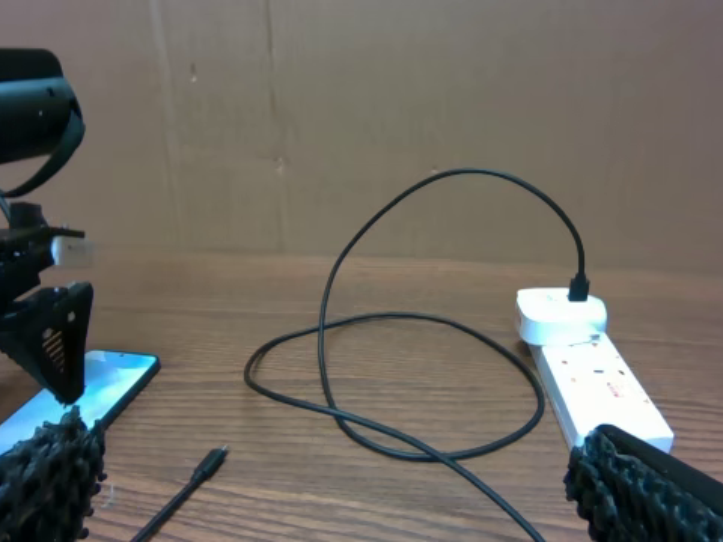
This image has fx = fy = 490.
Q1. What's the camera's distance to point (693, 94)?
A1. In camera coordinates, point (693, 94) has a depth of 0.516 meters.

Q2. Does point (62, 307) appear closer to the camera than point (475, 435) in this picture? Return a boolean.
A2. true

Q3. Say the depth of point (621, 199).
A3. From the lens, point (621, 199) is about 0.569 meters away.

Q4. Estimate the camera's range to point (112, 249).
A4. Point (112, 249) lies at roughly 0.669 meters from the camera.

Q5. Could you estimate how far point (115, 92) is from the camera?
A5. Point (115, 92) sits 0.595 meters from the camera.

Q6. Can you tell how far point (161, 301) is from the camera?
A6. In camera coordinates, point (161, 301) has a depth of 0.531 meters.

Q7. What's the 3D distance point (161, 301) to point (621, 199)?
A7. The distance of point (161, 301) from point (621, 199) is about 0.533 meters.

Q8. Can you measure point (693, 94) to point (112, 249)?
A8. Taking depth into account, point (693, 94) and point (112, 249) are 0.729 meters apart.

